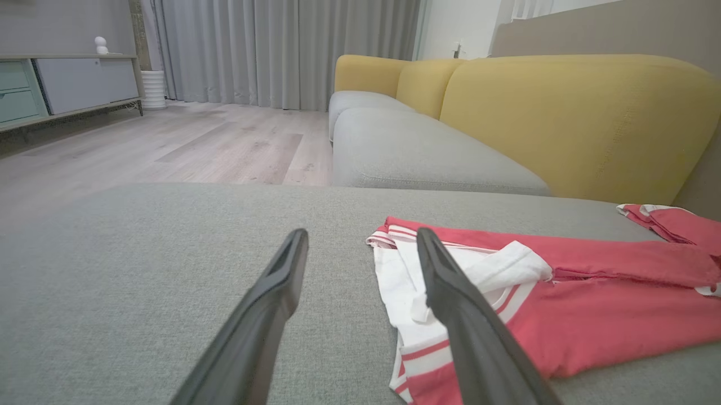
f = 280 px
Q: Does this frame include the sideboard?
A: Yes.
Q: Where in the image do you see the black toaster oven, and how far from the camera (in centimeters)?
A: I can't tell, because I don't see any black toaster oven.
